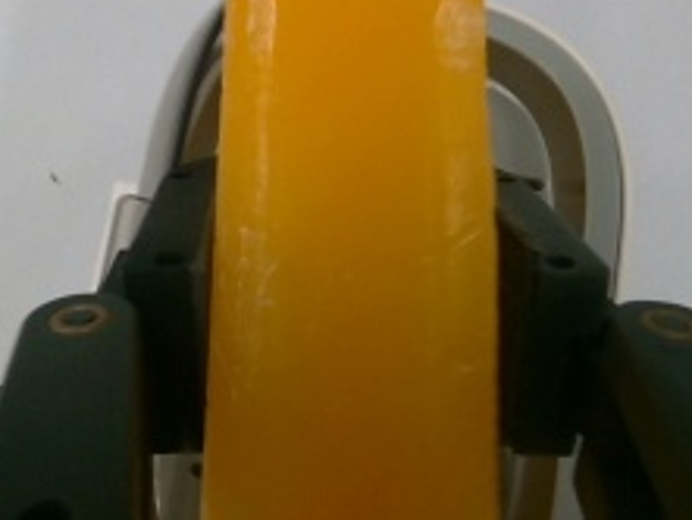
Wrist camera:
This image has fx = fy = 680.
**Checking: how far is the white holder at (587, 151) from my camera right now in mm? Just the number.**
174

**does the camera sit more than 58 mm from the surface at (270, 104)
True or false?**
True

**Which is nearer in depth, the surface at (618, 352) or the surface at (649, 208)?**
surface at (618, 352)

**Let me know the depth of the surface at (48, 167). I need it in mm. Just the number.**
163

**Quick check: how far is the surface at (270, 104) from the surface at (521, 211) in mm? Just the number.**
39

